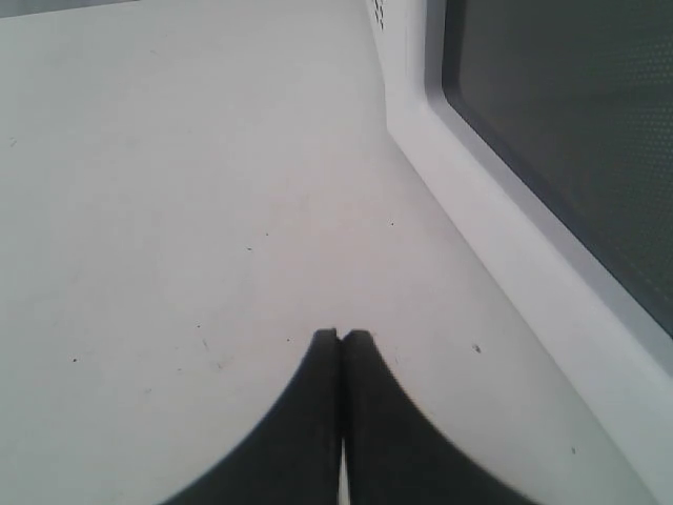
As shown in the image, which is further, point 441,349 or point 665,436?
point 441,349

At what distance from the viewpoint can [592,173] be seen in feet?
0.67

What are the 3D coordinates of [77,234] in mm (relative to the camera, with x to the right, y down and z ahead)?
(-178, 3, 362)

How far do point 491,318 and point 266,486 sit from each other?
0.24m

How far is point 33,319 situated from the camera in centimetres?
30.8

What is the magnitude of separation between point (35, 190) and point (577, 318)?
1.261ft

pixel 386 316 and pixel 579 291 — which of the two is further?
pixel 386 316

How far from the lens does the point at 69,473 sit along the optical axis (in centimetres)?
23.9

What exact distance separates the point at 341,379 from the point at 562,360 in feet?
0.64

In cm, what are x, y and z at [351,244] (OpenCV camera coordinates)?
(1.1, 1.0, 33.3)

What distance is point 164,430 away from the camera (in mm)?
251

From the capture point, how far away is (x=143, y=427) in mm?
253

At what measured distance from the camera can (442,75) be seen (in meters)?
0.32

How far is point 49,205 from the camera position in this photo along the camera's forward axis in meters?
0.39

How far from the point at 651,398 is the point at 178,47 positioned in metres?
0.55

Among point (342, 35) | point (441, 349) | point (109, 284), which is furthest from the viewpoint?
point (342, 35)

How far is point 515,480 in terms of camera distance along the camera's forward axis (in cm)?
22.3

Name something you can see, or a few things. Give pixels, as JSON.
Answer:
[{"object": "door", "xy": [568, 138]}]
